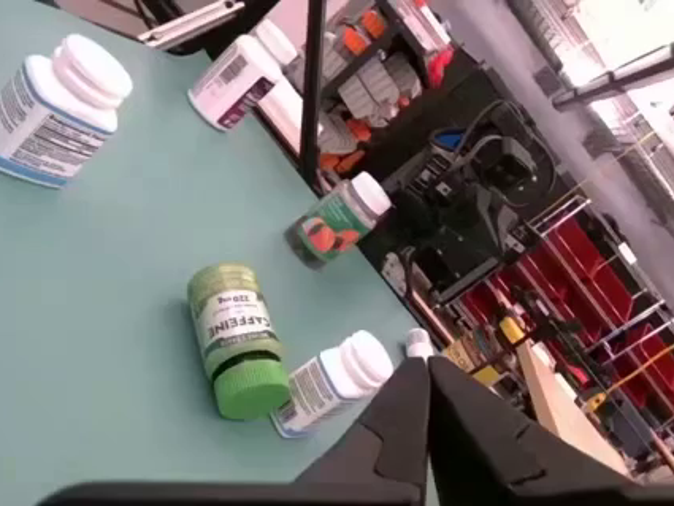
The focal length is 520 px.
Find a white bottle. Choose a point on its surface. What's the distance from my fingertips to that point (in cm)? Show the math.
Where the fingertips would meet: at (422, 377), depth: about 10.9 cm
White bottle: at (45, 126), depth: about 27.9 cm
Ahead = object depth - fingertip depth = 27.9 - 10.9 = 17.0 cm
Right of the fingertips: about -18.9 cm
Down from the fingertips: about -10.8 cm
Total distance = sqrt(ahead^2 + right^2 + down^2) = sqrt(17.0^2 + (-18.9)^2 + (-10.8)^2) = 27.6 cm
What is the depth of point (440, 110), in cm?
397.2
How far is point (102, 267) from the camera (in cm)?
31.3
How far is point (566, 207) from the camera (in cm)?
403.7
